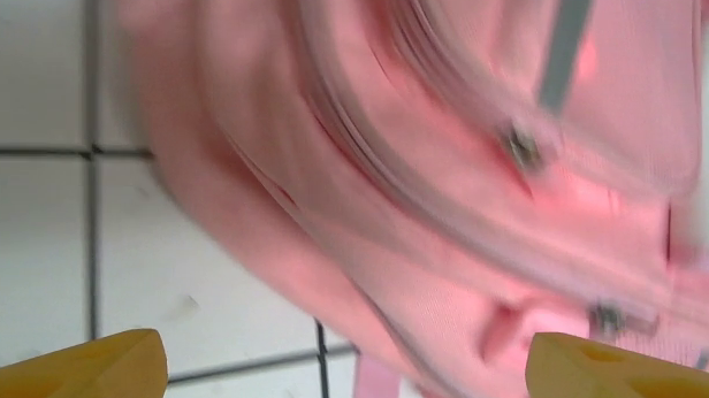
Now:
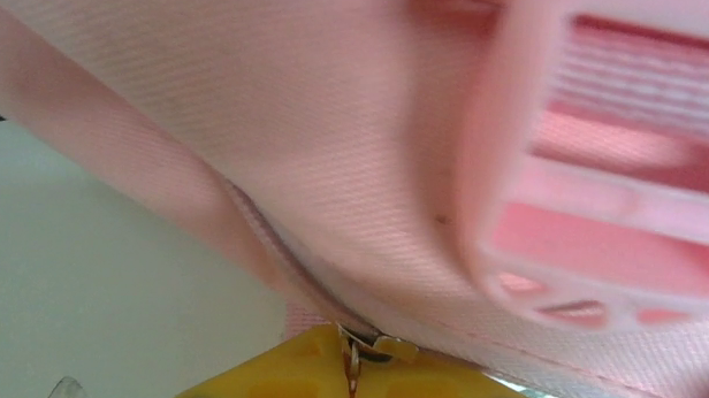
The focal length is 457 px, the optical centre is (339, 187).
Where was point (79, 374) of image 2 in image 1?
[196, 296]
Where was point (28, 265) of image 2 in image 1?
[180, 234]
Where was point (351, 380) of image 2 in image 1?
on the gripper
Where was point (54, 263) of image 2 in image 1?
[193, 236]
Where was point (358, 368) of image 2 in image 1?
on the gripper
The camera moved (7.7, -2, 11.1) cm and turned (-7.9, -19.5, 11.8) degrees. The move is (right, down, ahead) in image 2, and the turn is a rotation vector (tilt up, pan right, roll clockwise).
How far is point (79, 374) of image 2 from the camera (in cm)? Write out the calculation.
Match in image 1: (196, 296)
Lens distortion: small
With the camera's turn undone = (196, 296) rotated by (7.9, 19.5, -11.8) degrees = (374, 238)
Disparity in x = 374 - 79 = 295 px
Pixels from centre = 374 - 339 = 35 px
Depth = (focal length · move right - pixels from centre · move ahead) / disparity = (457 · 7.7 - 35 · 11.1) / 295 = (3518.9 - 388.5) / 295 = 3130.4 / 295 = 10.6 cm
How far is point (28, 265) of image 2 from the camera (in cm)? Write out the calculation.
Match in image 1: (180, 234)
Lens distortion: small
With the camera's turn undone = (180, 234) rotated by (7.9, 19.5, -11.8) degrees = (347, 184)
Disparity in x = 347 - 28 = 319 px
Pixels from centre = 347 - 339 = 8 px
Depth = (focal length · move right - pixels from centre · move ahead) / disparity = (457 · 7.7 - 8 · 11.1) / 319 = (3518.9 - 88.8) / 319 = 3430.1 / 319 = 10.8 cm
